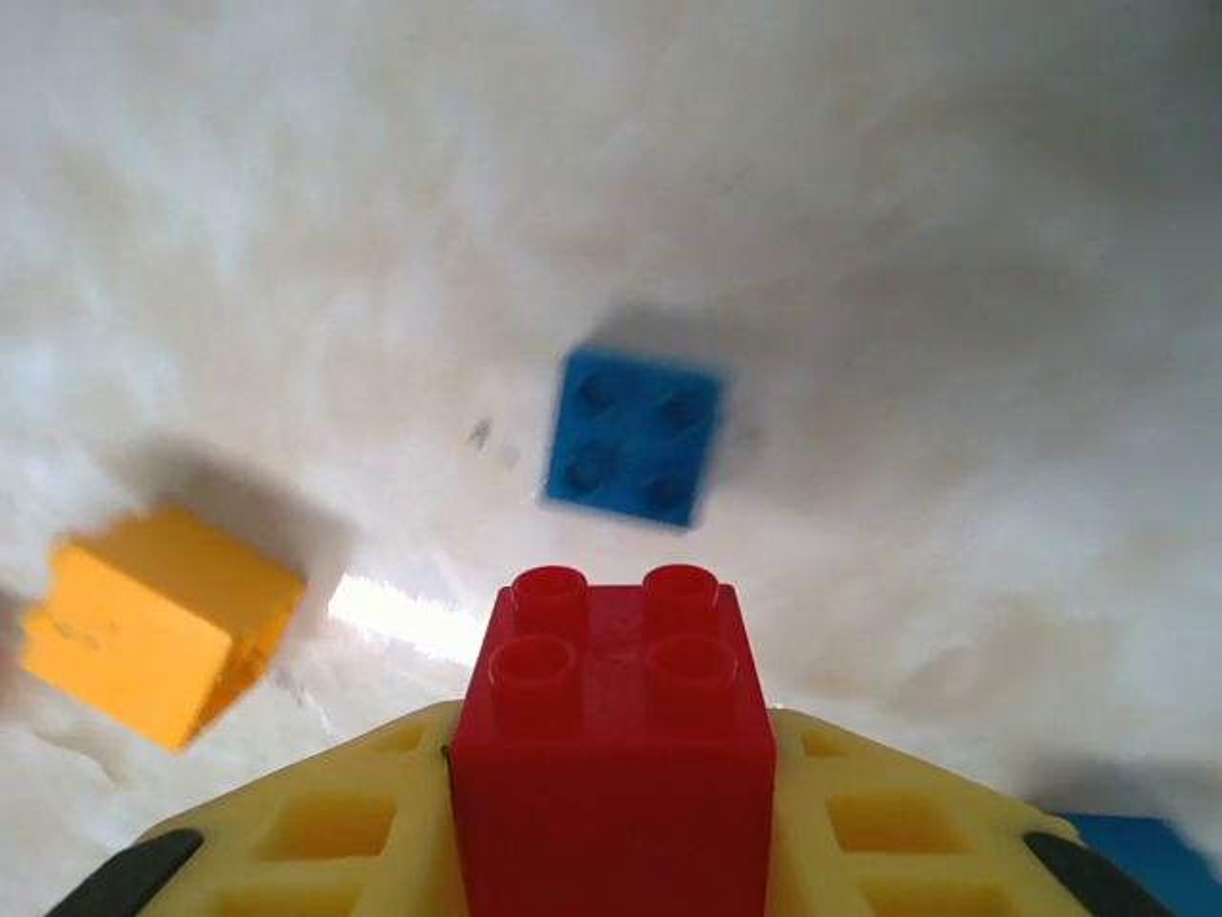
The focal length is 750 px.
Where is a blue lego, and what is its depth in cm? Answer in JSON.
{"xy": [638, 419], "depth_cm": 14.5}
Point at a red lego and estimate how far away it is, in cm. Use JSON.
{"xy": [613, 749], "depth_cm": 6.8}
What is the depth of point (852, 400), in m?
0.161
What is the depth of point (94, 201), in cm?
16.5
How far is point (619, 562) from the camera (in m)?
0.172
